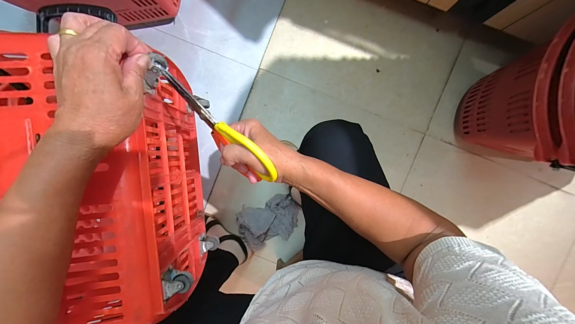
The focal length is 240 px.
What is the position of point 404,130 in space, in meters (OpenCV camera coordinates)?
(0.395, -0.106, 0.818)

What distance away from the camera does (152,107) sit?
1.045 feet

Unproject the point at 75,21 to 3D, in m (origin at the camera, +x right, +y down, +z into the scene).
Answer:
(-0.201, -0.134, 0.231)

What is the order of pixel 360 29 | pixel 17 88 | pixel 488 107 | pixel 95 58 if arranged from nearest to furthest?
pixel 95 58 < pixel 17 88 < pixel 488 107 < pixel 360 29

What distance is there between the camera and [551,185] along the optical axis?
833mm

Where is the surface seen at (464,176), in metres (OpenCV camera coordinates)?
(0.597, 0.047, 0.821)

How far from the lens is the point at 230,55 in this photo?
0.820 m

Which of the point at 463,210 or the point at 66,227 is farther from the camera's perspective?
the point at 463,210

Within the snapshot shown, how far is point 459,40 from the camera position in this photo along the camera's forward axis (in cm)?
80.7

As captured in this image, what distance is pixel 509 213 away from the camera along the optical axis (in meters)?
0.848

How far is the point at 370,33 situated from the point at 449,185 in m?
0.575

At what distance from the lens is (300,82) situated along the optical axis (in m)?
0.819

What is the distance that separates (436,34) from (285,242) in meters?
0.867

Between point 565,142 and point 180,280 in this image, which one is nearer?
point 180,280

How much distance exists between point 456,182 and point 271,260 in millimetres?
680

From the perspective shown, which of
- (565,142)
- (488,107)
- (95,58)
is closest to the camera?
(95,58)

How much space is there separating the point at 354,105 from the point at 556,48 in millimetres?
462

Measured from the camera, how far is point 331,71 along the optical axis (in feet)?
2.678

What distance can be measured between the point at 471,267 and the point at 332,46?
756 millimetres

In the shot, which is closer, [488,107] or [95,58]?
[95,58]

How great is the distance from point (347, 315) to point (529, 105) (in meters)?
0.580

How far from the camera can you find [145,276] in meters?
0.278

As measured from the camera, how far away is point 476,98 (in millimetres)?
698
